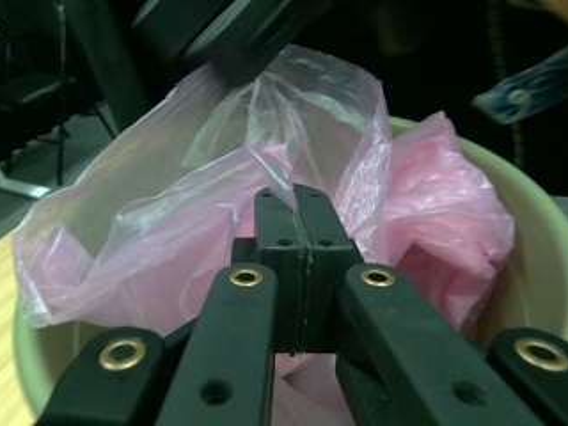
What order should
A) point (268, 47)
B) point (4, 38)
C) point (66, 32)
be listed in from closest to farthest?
point (268, 47) → point (66, 32) → point (4, 38)

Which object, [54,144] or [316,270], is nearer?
[316,270]

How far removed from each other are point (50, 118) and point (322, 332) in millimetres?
2525

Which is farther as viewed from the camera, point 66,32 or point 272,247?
point 66,32

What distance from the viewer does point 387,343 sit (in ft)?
0.193

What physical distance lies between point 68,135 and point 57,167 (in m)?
0.459

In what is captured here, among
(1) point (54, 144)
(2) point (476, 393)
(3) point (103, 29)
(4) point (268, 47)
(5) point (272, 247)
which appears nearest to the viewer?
(2) point (476, 393)

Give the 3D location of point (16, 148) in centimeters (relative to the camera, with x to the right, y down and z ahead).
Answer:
(-147.0, -35.8, 201.2)

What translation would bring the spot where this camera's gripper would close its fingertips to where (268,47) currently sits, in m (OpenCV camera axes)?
(-0.009, -0.084, 0.064)

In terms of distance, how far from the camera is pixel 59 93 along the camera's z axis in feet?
5.698

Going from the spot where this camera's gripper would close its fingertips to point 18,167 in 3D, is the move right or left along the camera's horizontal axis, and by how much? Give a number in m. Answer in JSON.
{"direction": "left", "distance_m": 1.434}

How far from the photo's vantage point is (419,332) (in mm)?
61

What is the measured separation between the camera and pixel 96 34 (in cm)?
130.3

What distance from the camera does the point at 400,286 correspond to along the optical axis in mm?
72

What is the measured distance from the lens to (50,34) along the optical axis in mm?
1835

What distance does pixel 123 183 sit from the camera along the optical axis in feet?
0.481

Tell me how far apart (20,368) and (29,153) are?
243.4 centimetres

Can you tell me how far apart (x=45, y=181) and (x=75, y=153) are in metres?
0.267

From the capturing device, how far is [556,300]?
5.36 inches

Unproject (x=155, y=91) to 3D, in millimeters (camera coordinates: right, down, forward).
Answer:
(-517, -488, 1511)

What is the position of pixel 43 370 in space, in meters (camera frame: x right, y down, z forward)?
(-0.074, 0.049, 0.113)

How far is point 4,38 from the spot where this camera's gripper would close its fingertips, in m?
2.382

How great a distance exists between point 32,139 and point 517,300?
2493 mm

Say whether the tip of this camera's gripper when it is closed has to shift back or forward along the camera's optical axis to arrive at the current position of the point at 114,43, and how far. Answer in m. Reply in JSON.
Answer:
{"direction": "forward", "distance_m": 1.223}

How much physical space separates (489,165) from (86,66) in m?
2.137

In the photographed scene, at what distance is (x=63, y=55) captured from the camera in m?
1.694

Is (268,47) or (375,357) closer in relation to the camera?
(375,357)
